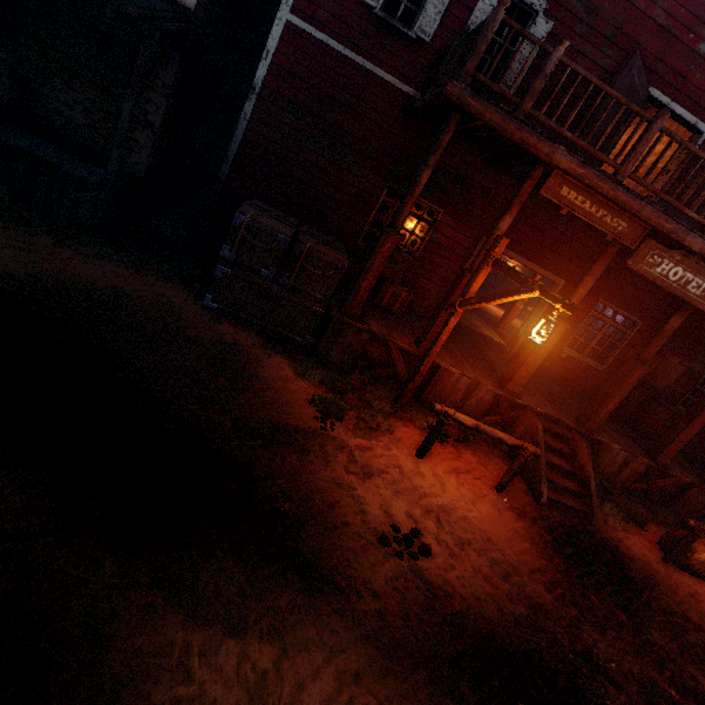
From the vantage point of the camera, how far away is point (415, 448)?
7.09 m

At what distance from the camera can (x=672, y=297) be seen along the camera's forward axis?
1123 cm

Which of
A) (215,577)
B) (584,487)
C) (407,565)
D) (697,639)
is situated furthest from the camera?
(584,487)

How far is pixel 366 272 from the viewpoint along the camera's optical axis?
25.2ft

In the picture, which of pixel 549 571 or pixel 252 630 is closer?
pixel 252 630

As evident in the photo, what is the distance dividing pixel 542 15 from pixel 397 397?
7815 mm

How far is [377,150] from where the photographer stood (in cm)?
944

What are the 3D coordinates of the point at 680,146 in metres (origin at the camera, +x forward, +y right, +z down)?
(6.84, 4.95, -3.11)

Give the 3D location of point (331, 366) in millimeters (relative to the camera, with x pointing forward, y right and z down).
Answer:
(8271, -398, 261)

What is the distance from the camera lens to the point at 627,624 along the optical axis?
228 inches

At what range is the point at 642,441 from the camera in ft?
35.5

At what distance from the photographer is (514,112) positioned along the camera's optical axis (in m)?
6.48

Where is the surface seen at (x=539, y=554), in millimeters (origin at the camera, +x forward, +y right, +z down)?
(6182, 2590, 2810)

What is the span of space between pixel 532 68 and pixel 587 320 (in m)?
6.02

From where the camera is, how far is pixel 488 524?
20.3 ft

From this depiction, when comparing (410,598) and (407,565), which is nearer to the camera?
(410,598)

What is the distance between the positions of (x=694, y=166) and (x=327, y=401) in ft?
22.0

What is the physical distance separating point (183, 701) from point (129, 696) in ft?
1.06

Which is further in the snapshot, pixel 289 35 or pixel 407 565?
pixel 289 35

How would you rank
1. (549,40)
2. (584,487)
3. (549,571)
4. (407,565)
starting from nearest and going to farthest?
(407,565), (549,571), (584,487), (549,40)

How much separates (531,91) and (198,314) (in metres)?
6.09

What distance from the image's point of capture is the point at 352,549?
4.53 m

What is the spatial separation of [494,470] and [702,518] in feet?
22.3
